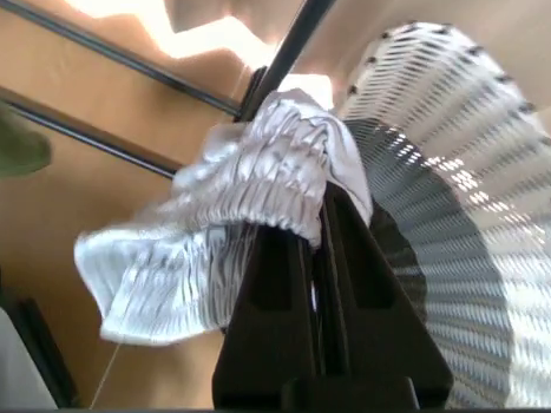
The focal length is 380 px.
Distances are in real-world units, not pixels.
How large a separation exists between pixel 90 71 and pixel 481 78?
617 millimetres

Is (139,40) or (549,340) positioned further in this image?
(139,40)

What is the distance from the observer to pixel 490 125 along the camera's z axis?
440mm

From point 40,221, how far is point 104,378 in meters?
0.278

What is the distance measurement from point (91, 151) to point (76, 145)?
0.086ft

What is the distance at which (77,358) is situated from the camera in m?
0.621

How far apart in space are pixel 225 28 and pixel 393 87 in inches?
14.90

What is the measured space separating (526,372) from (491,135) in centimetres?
27.7

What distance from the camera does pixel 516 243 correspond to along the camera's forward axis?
0.478 meters

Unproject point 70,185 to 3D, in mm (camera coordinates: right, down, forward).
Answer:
(-346, -35, 647)

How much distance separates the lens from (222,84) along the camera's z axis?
29.03 inches

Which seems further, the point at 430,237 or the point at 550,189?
the point at 430,237

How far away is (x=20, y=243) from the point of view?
0.616m

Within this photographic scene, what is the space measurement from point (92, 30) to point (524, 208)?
736 millimetres

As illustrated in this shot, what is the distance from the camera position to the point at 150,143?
2.266 feet

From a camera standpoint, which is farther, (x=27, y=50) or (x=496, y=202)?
(x=27, y=50)

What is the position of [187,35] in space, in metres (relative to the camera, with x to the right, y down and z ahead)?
(-0.166, -0.321, 0.723)

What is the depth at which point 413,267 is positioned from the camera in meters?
0.612

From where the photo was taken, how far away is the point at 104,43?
68.7cm

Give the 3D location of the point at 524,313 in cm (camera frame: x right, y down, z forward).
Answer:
(30.4, 13.0, 46.1)

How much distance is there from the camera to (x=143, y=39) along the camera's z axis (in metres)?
0.709
